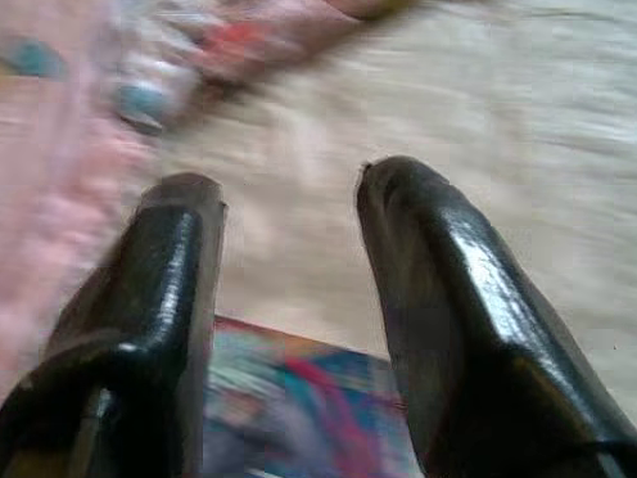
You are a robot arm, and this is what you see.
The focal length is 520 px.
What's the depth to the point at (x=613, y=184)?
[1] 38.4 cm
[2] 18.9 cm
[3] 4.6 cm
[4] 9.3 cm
1
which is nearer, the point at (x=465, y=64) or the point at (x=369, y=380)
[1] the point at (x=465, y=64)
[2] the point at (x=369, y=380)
2
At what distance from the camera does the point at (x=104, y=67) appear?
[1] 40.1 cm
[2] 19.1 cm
1
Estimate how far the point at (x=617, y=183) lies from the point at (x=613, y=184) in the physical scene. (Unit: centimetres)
0.3 cm.
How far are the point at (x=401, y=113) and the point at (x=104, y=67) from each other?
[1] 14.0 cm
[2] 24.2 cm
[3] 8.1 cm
2
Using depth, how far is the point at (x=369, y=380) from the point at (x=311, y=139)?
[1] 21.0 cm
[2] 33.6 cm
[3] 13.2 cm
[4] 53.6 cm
1
